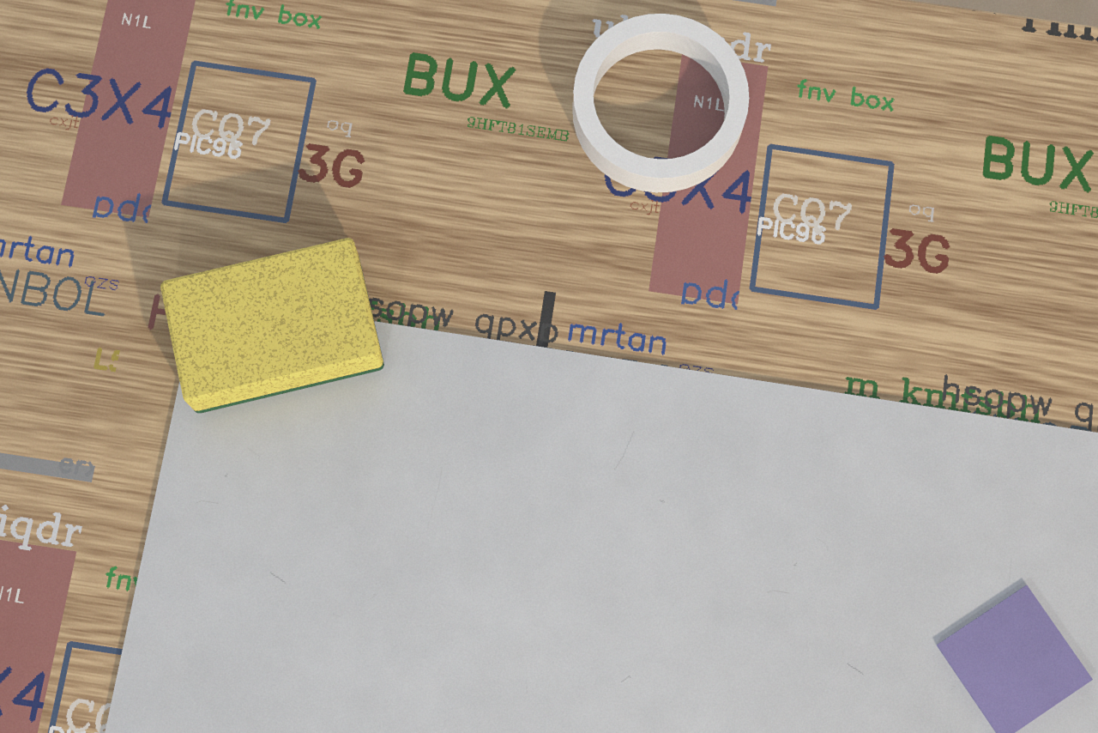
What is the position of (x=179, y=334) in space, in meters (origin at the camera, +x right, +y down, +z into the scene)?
(-0.195, -0.017, 0.883)

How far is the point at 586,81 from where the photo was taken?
929 millimetres

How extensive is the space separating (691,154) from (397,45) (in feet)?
0.600

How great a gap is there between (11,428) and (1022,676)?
1.822 ft

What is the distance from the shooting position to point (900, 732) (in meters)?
0.870

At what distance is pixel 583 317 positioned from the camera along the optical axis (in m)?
0.923

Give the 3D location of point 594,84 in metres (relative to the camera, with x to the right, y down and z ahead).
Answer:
(0.026, -0.159, 0.939)

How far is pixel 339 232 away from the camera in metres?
0.932

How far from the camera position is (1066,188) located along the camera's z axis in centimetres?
94.3

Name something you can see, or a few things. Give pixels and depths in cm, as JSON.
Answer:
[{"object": "tile", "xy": [1014, 662], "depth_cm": 87.6}]

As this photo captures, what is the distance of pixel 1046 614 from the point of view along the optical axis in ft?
2.894

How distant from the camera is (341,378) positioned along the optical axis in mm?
906

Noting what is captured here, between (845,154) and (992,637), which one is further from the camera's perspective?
(845,154)

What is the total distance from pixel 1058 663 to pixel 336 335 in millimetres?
417

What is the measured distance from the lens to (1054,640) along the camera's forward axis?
2.884 feet

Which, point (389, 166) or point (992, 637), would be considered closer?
point (992, 637)

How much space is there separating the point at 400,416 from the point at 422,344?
0.042 metres

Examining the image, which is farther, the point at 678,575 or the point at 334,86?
the point at 334,86
